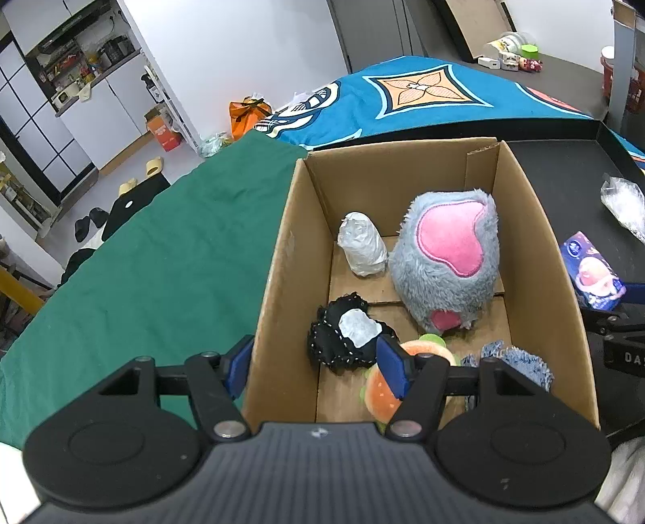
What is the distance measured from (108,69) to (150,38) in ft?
4.153

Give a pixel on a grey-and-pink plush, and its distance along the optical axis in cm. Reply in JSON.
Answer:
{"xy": [448, 257], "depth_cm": 15.8}

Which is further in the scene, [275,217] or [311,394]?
[275,217]

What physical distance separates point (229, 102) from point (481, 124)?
122.5 centimetres

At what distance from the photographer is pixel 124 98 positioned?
1.648m

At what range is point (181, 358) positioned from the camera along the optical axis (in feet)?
0.842

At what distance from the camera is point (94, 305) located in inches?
13.62

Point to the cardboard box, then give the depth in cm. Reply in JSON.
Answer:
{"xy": [278, 258], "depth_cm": 15.8}

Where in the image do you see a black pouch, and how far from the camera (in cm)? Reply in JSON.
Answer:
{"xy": [343, 343], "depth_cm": 18.5}

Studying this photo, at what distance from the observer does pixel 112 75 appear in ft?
4.869

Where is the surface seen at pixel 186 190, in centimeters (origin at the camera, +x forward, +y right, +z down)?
(43.4, -21.5, -11.4)

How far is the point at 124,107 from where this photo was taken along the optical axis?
169.0 cm

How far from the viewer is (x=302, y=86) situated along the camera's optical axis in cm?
134.0

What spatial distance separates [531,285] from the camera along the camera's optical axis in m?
0.145

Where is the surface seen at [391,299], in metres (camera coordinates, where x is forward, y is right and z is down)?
(0.218, 0.052, 0.027)

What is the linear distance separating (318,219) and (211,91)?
1246mm

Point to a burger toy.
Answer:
[383, 391]

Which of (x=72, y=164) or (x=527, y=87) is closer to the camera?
(x=527, y=87)

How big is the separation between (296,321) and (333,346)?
1.19 inches

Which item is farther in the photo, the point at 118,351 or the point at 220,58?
the point at 220,58

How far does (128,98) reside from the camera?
166.7 cm
